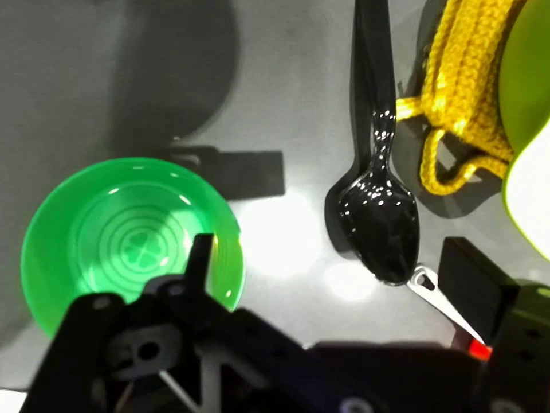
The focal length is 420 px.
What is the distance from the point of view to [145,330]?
10.7cm

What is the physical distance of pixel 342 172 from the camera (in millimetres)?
299

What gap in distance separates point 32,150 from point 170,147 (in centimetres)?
8.3

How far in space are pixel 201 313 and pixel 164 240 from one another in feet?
0.567

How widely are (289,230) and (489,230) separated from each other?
15.9cm

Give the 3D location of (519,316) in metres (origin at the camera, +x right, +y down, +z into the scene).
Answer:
(0.056, 0.026, 0.101)

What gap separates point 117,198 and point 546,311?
0.222 metres

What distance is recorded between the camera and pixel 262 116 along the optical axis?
28.1 cm

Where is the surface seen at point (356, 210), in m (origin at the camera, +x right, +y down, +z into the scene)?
(0.055, 0.003, 0.290)

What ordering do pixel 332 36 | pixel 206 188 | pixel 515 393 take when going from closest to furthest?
pixel 515 393 → pixel 206 188 → pixel 332 36

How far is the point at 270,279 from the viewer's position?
0.973 feet

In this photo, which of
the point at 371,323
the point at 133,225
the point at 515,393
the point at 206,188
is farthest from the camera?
the point at 371,323

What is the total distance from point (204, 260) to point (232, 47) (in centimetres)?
18.4

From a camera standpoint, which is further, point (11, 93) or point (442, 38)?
point (442, 38)

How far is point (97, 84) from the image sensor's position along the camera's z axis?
0.255 m

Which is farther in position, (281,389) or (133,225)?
(133,225)

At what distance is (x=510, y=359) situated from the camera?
0.279 ft

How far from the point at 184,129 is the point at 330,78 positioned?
0.105 metres

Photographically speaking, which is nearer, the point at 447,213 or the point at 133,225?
the point at 133,225

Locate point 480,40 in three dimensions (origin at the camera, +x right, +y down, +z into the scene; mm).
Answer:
(131, -106, 277)

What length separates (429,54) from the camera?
0.975ft

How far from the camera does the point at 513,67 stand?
266 millimetres

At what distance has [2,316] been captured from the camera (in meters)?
0.259
